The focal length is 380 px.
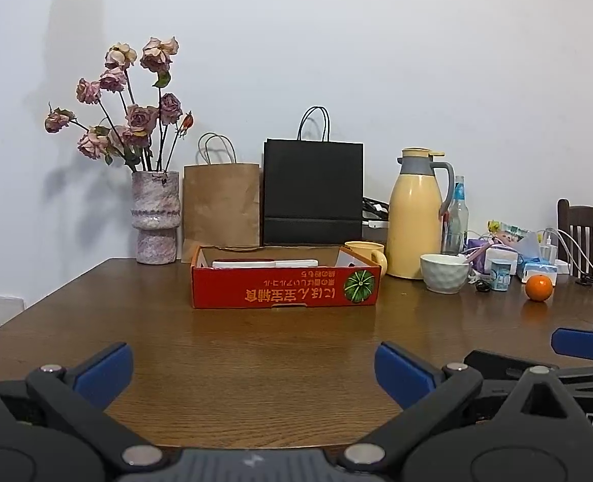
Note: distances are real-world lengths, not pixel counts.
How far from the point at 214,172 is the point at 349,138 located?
0.39 m

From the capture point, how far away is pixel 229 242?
96.3 cm

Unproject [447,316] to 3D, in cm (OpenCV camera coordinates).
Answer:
(26.3, 12.8, 61.1)

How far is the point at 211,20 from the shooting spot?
37.24 inches

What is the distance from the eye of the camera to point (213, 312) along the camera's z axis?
59.4 cm

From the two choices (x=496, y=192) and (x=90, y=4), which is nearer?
(x=90, y=4)

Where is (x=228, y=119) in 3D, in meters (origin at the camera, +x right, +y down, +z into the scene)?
(-0.183, -0.334, 0.996)

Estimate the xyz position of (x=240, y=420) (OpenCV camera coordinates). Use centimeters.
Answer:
(-4.7, 16.1, 31.1)

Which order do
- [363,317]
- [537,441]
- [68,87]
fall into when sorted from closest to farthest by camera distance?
[537,441], [363,317], [68,87]

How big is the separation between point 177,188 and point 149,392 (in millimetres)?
678

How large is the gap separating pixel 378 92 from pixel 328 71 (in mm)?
158

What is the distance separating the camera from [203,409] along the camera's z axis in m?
0.32

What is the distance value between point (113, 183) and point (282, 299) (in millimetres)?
660

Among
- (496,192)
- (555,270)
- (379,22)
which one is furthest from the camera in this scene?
(496,192)

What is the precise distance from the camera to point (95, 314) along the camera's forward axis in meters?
0.54

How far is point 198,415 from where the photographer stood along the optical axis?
0.31 meters

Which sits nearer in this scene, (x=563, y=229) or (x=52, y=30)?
(x=52, y=30)

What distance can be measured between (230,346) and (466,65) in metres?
1.12

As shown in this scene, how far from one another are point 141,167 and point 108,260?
0.902ft

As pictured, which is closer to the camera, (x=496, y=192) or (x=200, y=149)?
(x=200, y=149)

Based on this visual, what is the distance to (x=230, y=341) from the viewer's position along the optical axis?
1.585ft

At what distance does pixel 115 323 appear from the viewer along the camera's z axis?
511 mm

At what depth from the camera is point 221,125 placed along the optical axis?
99.6cm
